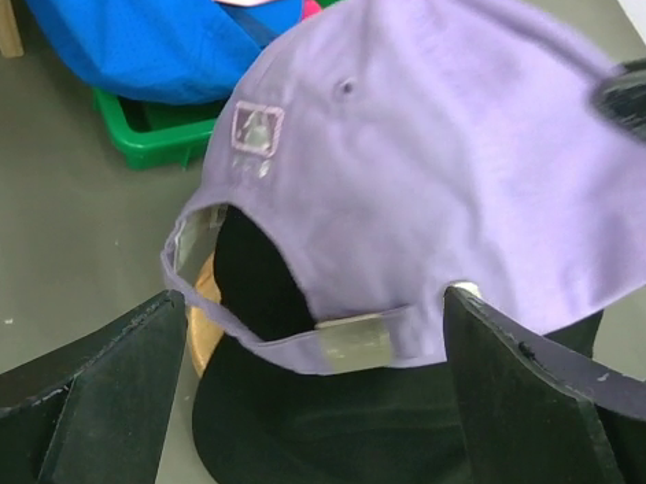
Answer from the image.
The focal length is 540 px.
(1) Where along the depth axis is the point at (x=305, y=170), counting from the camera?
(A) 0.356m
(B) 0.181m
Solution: B
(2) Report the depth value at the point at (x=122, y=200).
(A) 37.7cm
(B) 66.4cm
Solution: A
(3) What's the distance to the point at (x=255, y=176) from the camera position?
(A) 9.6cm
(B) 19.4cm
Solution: B
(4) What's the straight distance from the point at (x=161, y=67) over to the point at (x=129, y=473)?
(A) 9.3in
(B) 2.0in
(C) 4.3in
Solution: A
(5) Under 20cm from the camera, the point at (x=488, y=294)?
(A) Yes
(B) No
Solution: A
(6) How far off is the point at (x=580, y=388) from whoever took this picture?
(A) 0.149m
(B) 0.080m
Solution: B
